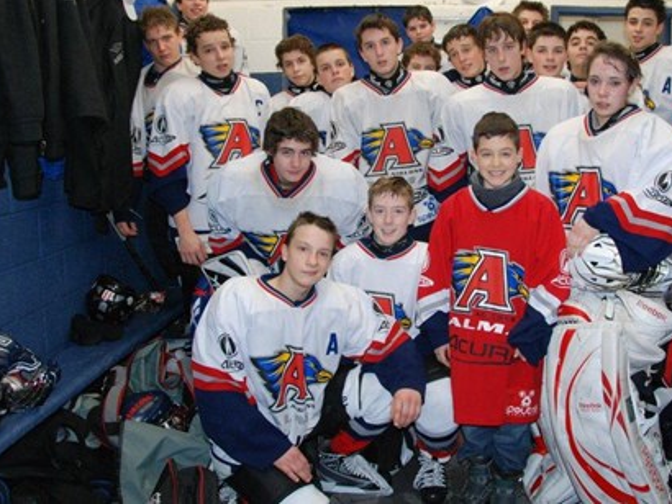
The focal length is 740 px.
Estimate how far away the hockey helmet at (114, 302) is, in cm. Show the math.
Edge pixels: (85, 299), (138, 299)
True size ≈ 22.8 cm
Size in the image = 138 − 85 = 53 px
Depth = focal length × true size ÷ size in the image = 740 × 22.8 ÷ 53 = 318.3 cm
